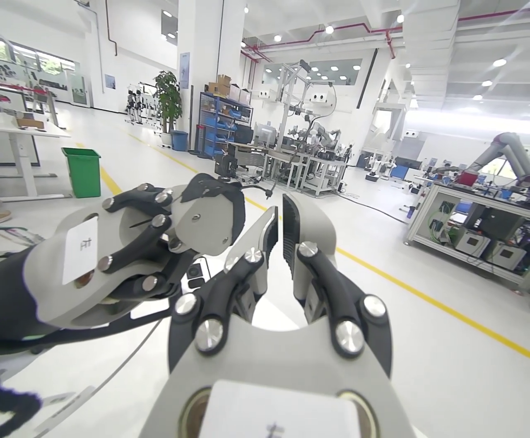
the green bin len: 52 cm
